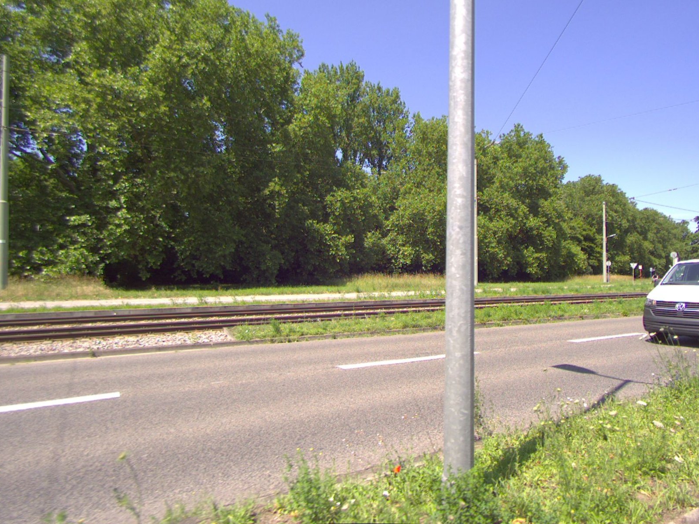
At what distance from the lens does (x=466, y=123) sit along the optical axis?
2.45m

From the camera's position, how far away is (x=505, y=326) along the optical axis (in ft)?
39.8

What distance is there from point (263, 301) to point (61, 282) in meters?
9.52

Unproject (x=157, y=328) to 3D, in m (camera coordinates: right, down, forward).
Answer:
(-4.58, 1.54, 10.55)

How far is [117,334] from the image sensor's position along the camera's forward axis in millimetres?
9766

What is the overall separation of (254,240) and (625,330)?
24.7m

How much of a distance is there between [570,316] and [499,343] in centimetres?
744

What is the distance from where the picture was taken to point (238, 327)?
10277mm

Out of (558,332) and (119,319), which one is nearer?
(558,332)

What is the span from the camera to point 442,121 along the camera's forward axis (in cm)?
242

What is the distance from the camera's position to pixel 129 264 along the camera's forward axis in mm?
32546

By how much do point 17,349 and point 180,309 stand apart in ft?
22.7

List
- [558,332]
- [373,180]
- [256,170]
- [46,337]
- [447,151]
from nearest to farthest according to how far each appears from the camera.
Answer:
[447,151] → [46,337] → [558,332] → [256,170] → [373,180]

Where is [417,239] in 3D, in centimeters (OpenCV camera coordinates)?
(950, -306, 5895)

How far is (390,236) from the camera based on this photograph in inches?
2147

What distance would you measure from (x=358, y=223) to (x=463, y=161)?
37.1 meters

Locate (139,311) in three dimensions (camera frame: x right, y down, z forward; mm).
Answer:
(-6882, 1565, 14439)

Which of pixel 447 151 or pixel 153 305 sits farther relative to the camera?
pixel 153 305

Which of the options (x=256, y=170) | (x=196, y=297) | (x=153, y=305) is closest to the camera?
(x=153, y=305)

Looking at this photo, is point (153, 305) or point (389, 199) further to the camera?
point (389, 199)

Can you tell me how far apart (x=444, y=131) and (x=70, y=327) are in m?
11.6

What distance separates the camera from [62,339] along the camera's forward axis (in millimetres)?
9053

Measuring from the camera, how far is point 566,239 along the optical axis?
7230 cm
